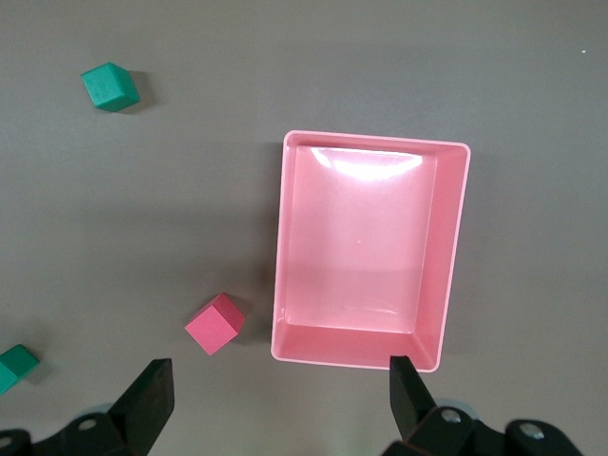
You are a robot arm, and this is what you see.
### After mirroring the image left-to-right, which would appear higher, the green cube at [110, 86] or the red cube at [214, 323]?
the green cube

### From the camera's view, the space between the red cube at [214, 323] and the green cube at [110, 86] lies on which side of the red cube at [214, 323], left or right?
left

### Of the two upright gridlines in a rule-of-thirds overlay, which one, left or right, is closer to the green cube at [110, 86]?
left

